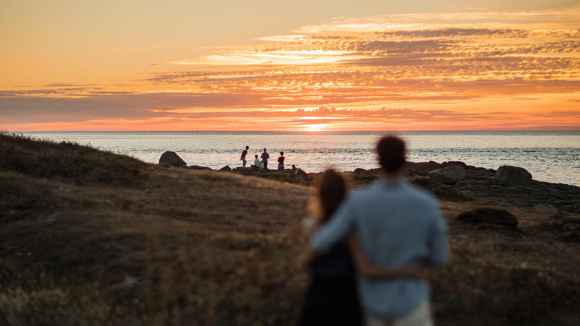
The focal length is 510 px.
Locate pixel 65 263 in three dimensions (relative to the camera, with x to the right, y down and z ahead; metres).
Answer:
(-5.02, 2.26, 11.37)

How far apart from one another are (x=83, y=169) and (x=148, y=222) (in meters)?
9.77

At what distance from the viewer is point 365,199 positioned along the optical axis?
3.96m

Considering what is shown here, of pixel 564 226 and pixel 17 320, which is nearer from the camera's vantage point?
pixel 17 320

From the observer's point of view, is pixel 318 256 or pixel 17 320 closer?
pixel 318 256

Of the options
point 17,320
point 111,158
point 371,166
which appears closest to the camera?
point 17,320

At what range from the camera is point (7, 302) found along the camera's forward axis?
10.2m

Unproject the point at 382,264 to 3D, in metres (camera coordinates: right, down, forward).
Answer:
(0.75, 0.82, 4.10)

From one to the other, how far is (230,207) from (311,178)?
17900 mm

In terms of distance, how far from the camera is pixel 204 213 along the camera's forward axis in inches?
582

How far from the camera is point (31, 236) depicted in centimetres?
1323

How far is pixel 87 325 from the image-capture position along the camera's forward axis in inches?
328

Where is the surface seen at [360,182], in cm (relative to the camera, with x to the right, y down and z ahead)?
(457, 126, 3306)

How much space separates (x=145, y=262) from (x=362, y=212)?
7.07 m

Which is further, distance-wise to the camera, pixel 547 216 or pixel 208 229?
pixel 547 216

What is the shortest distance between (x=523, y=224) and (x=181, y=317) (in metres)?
16.7

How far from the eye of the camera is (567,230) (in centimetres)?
1925

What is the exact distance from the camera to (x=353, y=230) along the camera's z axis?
4.07 meters

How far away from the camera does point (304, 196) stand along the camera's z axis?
18953 mm

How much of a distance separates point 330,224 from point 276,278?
4.55 m

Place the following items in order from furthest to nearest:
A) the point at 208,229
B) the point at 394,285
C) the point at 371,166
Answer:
the point at 371,166 > the point at 208,229 > the point at 394,285

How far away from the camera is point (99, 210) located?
48.2 ft

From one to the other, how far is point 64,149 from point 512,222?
20.3m
